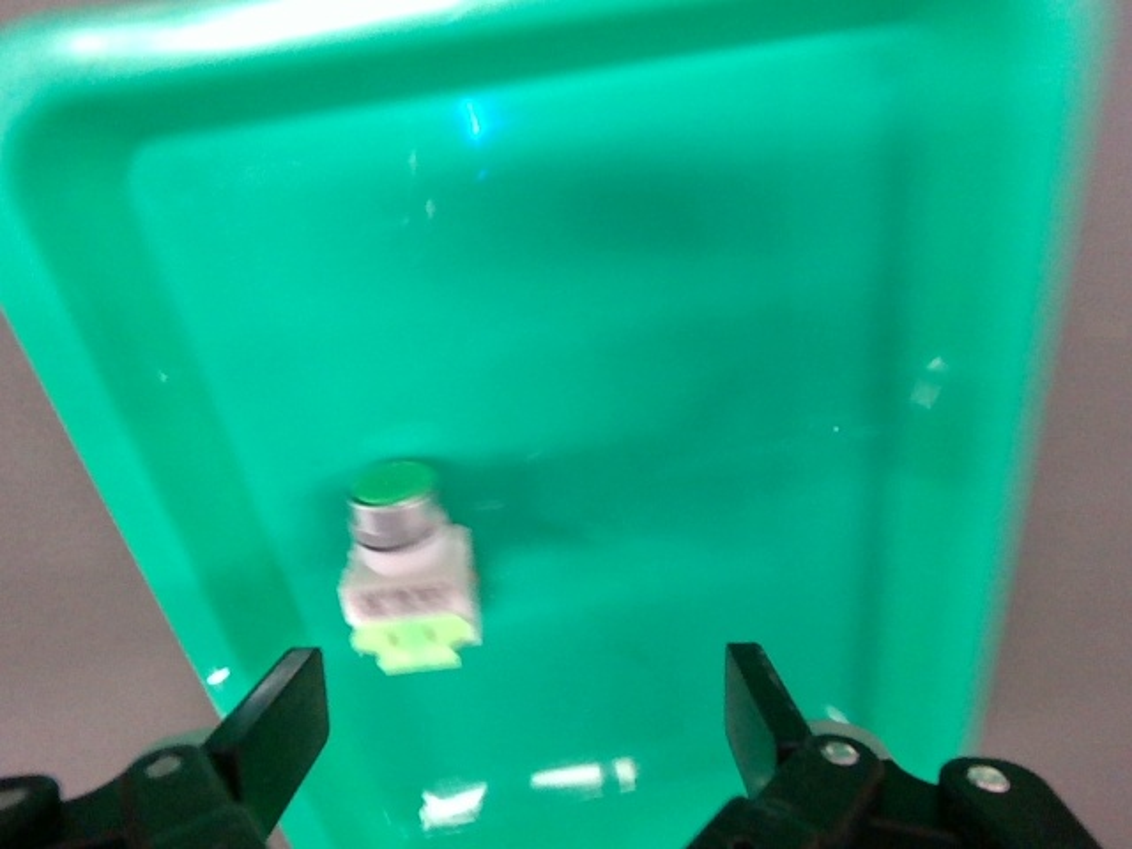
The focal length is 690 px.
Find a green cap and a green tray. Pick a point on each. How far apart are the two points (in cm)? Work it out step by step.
Green cap: pixel (393, 483), depth ≈ 21.3 cm
Green tray: pixel (708, 266), depth ≈ 20.4 cm
Offset in the image plane ≈ 11.6 cm
Depth offset = 21.3 - 20.4 = 0.9 cm
Total distance = √(offset in the image plane² + depth offset²) = √(11.6² + 0.9²) = 11.6 cm
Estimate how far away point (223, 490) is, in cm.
21.7
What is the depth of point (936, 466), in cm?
22.1
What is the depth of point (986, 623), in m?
0.24
